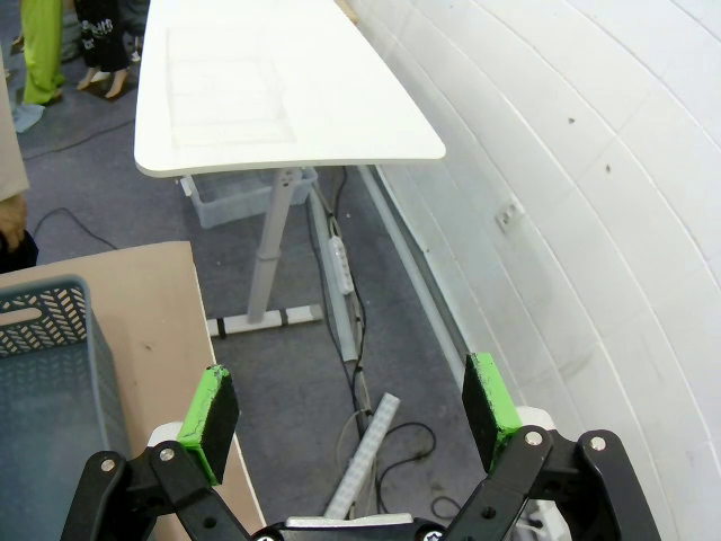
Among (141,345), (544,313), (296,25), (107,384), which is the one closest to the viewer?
(107,384)

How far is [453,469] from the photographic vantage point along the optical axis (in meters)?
1.390

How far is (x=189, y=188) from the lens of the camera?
152.1cm

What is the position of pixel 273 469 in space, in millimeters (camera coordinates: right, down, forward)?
(-278, 600, 1214)

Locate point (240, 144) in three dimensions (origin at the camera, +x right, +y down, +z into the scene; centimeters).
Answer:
(-20.1, -23.4, 65.0)

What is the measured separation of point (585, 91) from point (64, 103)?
2.429 metres

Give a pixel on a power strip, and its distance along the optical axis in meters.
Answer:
(339, 265), 1.652 meters

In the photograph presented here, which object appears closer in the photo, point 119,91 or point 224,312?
point 224,312

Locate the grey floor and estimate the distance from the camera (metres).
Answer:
(148, 203), 1.567 metres

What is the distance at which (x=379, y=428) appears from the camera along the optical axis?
4.443ft

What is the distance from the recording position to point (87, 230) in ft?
4.614

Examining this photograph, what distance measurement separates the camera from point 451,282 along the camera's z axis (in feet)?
5.473

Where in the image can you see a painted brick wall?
(586, 169)

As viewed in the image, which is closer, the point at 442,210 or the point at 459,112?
the point at 459,112

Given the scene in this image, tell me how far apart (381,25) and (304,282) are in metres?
1.310

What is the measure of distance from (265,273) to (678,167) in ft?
3.702

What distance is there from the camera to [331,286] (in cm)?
161.2

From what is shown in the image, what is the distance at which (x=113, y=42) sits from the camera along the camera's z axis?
1704mm

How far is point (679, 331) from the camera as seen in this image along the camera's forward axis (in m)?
0.800

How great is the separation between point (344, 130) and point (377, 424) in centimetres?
99.5
